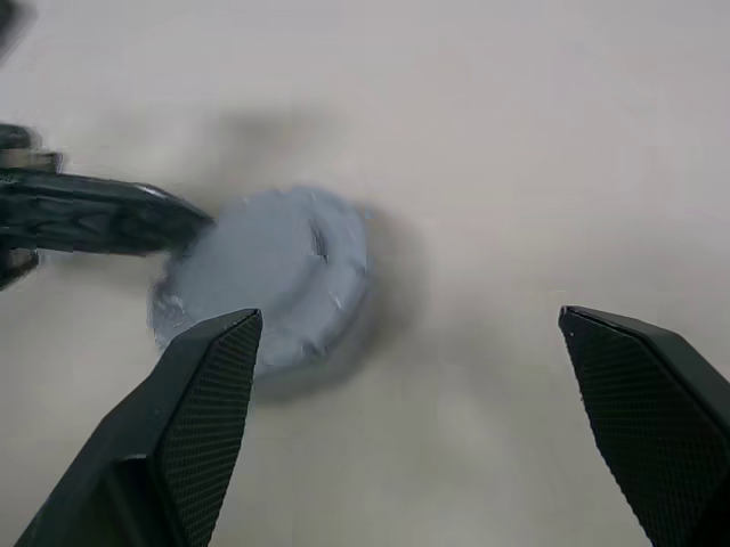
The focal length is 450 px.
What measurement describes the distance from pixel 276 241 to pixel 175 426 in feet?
0.397

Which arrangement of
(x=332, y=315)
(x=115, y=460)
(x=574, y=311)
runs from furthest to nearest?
(x=332, y=315) > (x=574, y=311) > (x=115, y=460)

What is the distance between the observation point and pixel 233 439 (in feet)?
0.269

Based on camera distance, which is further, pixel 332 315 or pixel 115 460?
pixel 332 315

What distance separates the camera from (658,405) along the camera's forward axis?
0.068 meters

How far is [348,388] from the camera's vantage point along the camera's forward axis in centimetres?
16.6

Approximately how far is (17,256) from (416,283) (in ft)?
0.527

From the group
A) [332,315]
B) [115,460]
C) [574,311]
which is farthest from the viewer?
[332,315]

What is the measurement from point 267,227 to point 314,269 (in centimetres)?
3.0

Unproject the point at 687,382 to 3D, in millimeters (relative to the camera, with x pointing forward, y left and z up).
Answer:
(65, -48, -16)

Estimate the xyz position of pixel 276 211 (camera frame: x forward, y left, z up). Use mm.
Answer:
(184, 33, 26)

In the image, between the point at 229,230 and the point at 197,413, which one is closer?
the point at 197,413

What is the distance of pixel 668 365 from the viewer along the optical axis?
0.224 feet

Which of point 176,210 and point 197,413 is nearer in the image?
point 197,413

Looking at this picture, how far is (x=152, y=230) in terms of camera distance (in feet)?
0.624

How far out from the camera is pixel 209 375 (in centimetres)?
7.1

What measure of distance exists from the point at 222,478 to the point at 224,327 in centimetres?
2.6

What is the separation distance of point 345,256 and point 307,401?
0.056m

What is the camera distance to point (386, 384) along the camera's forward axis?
0.532 ft

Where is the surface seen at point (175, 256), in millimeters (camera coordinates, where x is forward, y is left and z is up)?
(191, 78, 7)

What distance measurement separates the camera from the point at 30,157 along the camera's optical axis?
17.5 cm

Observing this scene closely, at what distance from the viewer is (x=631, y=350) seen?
0.247ft

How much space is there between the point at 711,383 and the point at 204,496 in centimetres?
7.7
